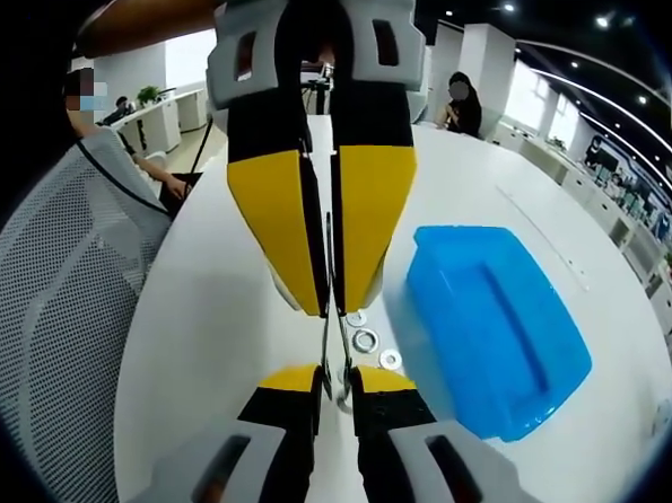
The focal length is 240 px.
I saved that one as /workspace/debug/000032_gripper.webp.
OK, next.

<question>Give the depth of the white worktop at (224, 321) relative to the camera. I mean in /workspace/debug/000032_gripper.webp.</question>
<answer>0.165 m.</answer>
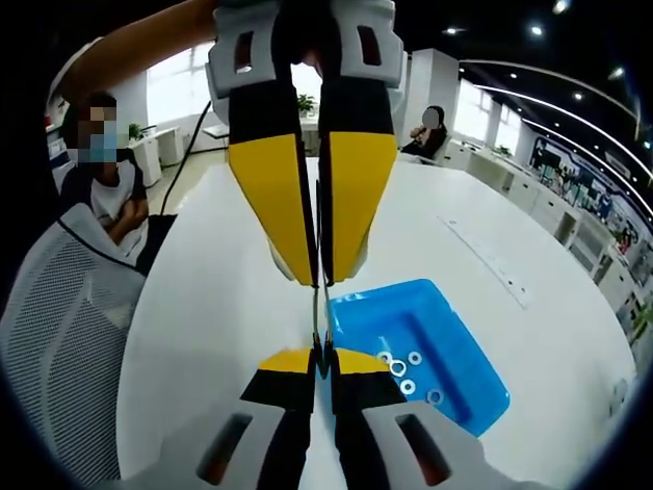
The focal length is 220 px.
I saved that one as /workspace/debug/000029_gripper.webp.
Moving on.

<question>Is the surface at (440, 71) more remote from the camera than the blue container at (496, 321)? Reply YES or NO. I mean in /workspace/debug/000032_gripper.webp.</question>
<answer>YES.</answer>
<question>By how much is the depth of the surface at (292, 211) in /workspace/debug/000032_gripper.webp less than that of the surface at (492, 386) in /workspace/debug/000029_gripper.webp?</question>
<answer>0.060 m.</answer>
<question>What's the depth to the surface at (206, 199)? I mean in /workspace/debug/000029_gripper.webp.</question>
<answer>0.458 m.</answer>
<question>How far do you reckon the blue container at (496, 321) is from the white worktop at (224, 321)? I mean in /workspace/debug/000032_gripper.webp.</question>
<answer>0.236 m.</answer>
